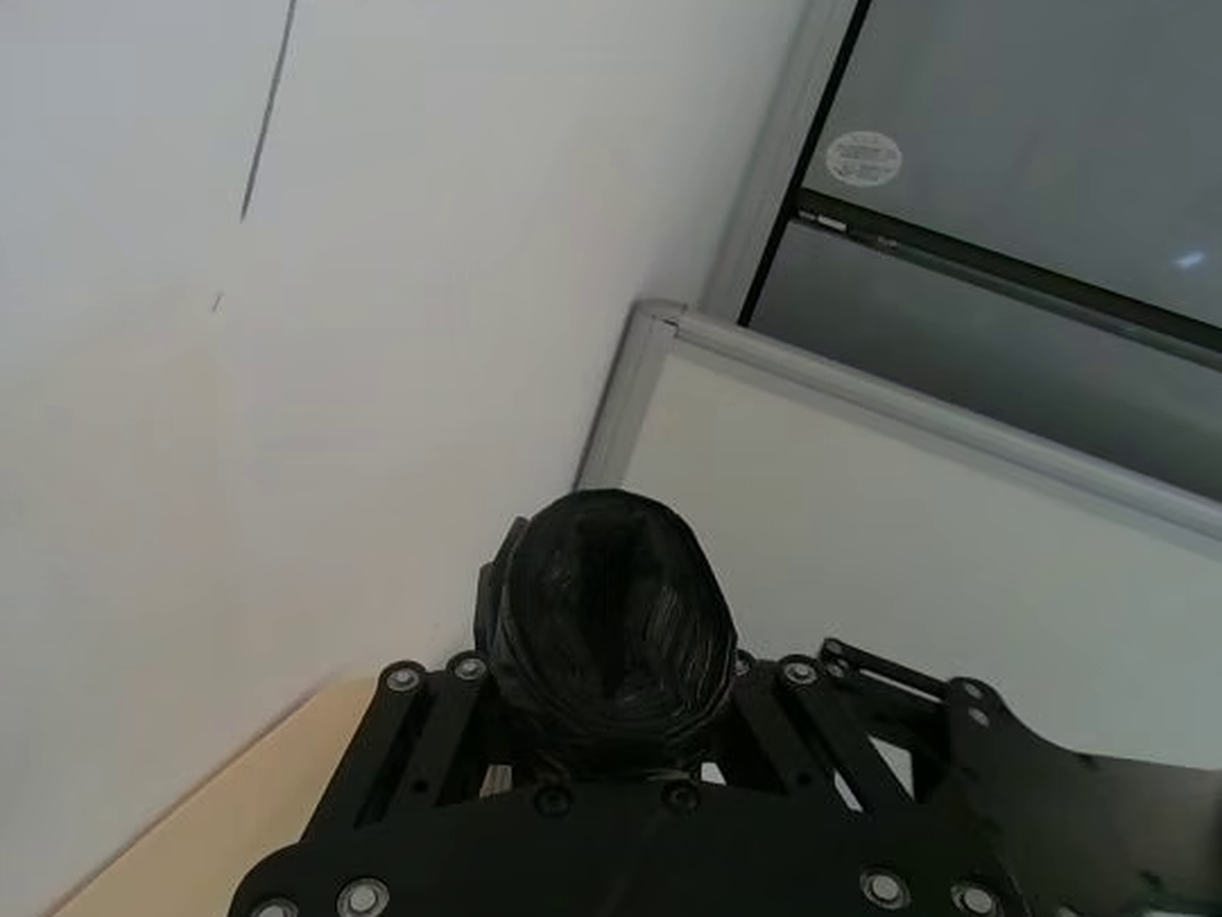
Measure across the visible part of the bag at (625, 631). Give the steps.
True size ≈ 4.1 cm
Endpoints: (500, 692), (719, 587)
Apparent size = √((719 − 500)² + (692 − 587)²) = 243 px
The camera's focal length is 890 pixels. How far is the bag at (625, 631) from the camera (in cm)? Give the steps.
Depth = focal length × true size ÷ apparent size = 890 × 4.1 ÷ 243 = 15.0 cm
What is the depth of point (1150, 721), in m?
0.748
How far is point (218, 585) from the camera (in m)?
0.313
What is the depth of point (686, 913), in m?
0.108
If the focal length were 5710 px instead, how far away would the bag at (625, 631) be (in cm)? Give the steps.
Depth = focal length × true size ÷ apparent size = 5710 × 4.1 ÷ 243 = 96.3 cm
